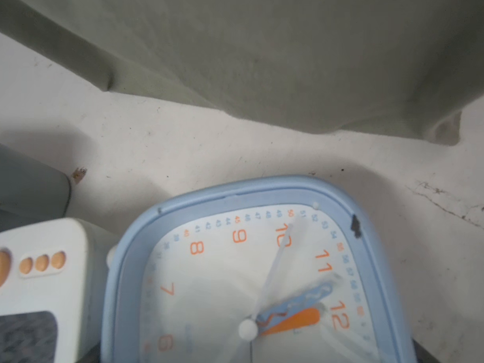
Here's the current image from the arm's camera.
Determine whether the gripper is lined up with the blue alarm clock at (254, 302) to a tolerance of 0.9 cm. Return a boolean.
false
